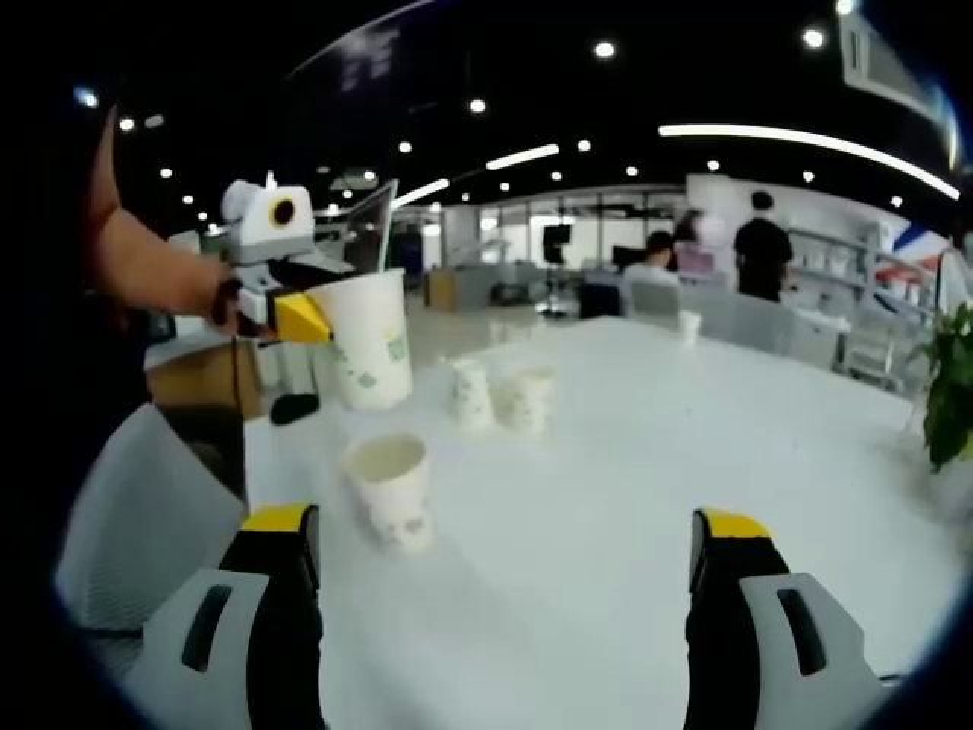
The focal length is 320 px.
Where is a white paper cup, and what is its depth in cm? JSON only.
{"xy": [528, 394], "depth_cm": 41.1}
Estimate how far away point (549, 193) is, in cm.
527.3
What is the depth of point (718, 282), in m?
2.43
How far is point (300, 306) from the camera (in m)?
0.17
